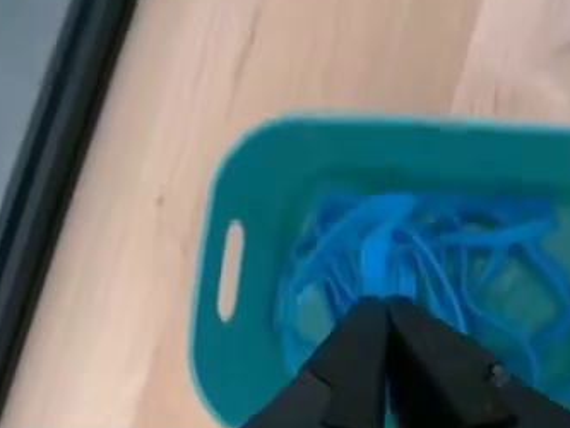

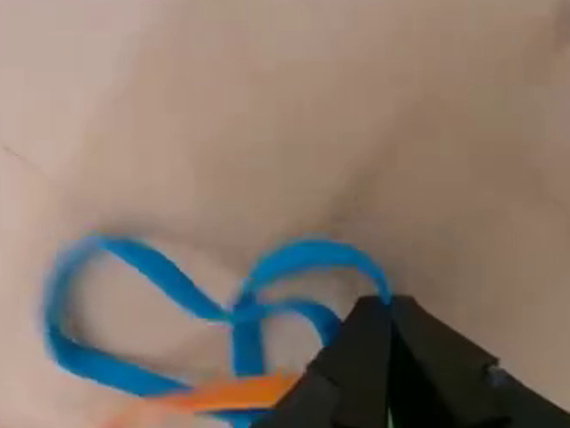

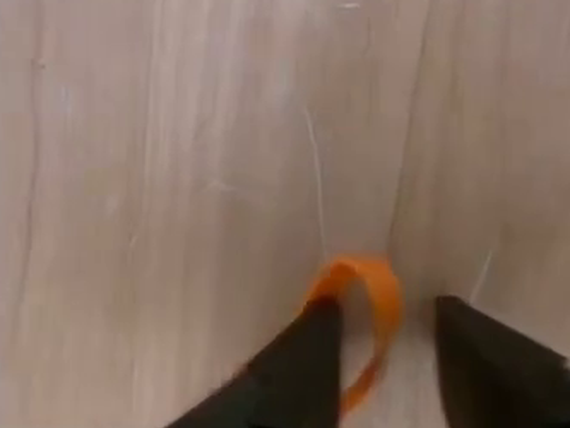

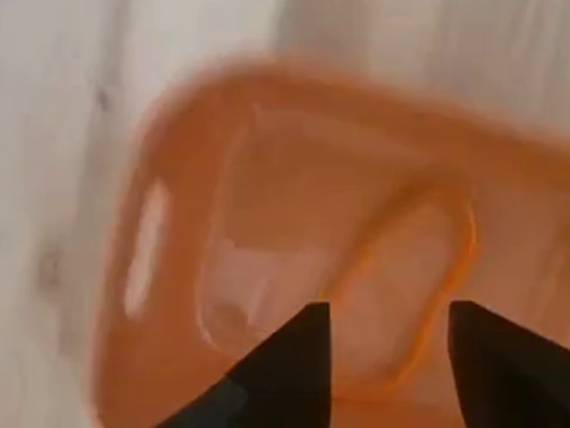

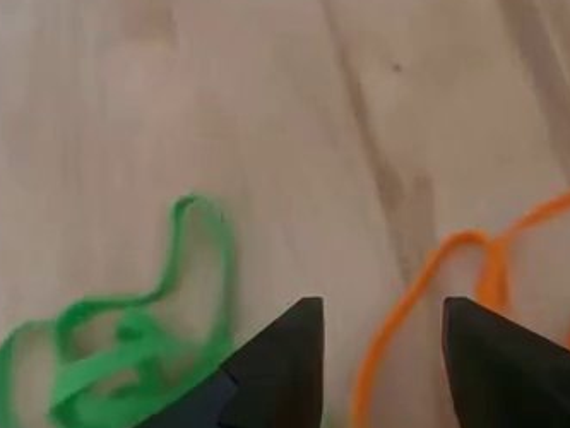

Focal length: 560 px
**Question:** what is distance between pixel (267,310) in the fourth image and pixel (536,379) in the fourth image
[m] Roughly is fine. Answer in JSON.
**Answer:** {"value_m": 0.12}

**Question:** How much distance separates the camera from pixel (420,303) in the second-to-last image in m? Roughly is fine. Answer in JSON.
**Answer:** {"value_m": 0.18}

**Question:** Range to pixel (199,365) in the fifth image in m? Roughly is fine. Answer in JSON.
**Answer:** {"value_m": 0.15}

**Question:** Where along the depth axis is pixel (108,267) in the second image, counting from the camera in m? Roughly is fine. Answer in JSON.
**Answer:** {"value_m": 0.12}

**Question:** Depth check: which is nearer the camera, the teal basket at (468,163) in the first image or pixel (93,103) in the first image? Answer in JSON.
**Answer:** {"value": "teal basket at (468,163) in the first image"}

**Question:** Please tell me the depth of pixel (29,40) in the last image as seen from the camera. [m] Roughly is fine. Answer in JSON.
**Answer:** {"value_m": 0.20}

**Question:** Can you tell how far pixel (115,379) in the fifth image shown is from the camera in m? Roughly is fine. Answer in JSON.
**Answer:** {"value_m": 0.15}

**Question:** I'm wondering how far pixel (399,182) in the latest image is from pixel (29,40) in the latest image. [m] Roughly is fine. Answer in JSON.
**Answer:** {"value_m": 0.14}

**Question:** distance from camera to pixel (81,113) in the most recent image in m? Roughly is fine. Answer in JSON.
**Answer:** {"value_m": 0.18}

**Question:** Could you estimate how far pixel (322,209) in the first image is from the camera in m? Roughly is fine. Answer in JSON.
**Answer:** {"value_m": 0.22}

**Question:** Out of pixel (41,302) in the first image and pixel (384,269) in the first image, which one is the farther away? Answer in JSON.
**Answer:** {"value": "pixel (41,302) in the first image"}

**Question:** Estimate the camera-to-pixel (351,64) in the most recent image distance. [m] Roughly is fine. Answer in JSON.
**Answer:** {"value_m": 0.16}

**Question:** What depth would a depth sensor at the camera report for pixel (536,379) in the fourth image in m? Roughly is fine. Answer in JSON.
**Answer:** {"value_m": 0.07}

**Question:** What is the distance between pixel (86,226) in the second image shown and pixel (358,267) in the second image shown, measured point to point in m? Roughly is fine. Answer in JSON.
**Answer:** {"value_m": 0.06}

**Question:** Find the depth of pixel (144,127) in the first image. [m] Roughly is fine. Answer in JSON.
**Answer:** {"value_m": 0.27}

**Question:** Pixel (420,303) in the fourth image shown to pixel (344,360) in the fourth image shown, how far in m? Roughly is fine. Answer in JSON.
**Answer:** {"value_m": 0.03}

